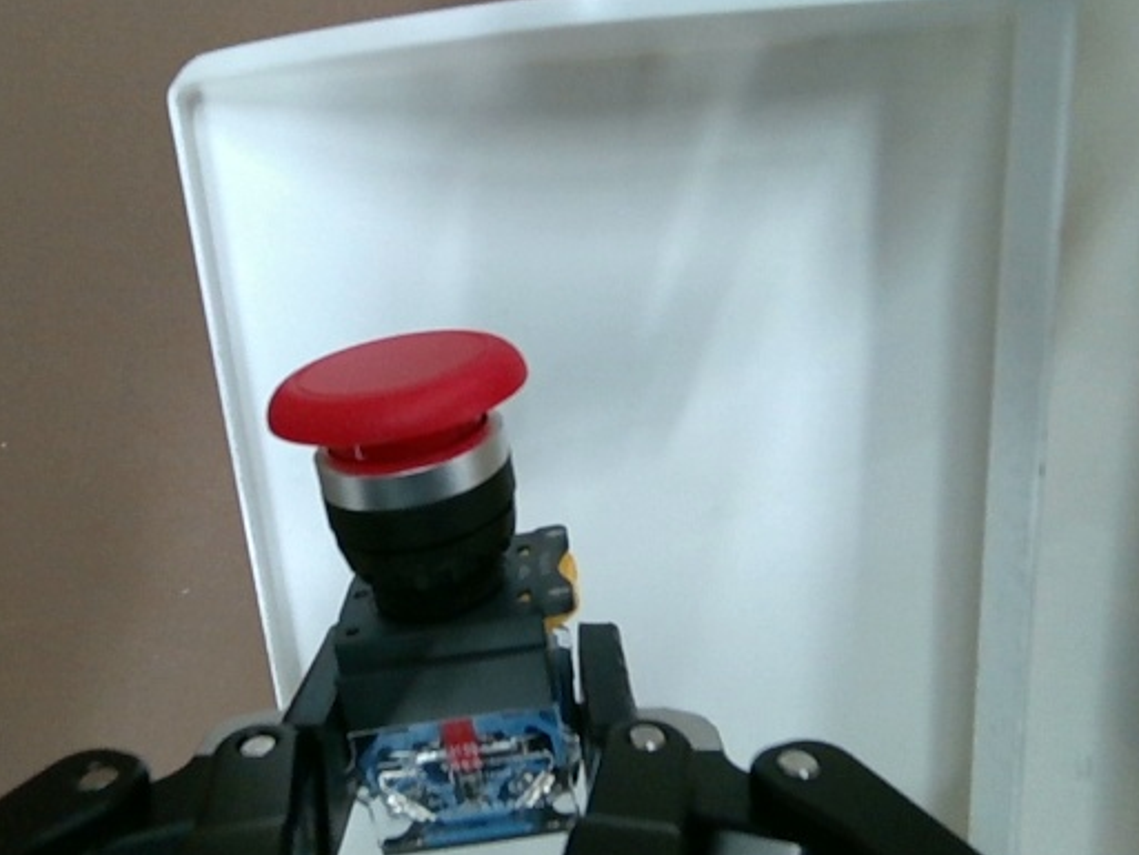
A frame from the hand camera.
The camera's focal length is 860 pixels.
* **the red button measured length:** 1.6 inches
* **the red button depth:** 5.1 inches
